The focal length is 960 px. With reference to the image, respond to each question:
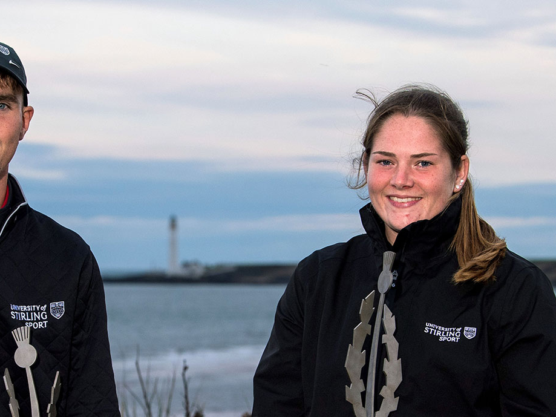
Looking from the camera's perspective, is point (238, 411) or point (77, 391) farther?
point (238, 411)

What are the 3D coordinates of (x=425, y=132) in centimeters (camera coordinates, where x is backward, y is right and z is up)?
(-277, 42, 22)

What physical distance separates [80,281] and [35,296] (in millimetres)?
153

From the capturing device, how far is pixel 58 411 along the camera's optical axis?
2780mm

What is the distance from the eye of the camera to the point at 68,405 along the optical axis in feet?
9.14

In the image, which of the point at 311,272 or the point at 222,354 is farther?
the point at 222,354

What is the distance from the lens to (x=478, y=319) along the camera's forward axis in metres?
2.61

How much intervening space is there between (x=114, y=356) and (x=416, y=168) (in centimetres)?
2727

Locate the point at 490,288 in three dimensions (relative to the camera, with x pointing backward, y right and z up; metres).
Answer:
(-2.63, 0.57, -0.22)

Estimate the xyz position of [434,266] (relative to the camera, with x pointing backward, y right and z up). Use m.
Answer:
(-2.73, 0.44, -0.16)

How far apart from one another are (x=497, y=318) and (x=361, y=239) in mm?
545

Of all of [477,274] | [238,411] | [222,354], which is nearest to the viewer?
[477,274]

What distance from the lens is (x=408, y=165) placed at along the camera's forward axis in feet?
9.08

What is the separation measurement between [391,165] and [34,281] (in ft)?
3.57

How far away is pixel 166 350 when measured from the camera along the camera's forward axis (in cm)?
3171

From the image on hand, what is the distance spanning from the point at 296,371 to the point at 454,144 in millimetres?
812

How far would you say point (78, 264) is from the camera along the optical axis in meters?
2.83

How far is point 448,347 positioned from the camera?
8.57 ft

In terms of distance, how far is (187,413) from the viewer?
5.27 meters

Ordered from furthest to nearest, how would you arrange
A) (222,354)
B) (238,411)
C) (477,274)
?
(222,354), (238,411), (477,274)

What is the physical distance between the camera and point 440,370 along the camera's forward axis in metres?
2.59

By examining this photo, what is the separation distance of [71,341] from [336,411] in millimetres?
802

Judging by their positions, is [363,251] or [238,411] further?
[238,411]
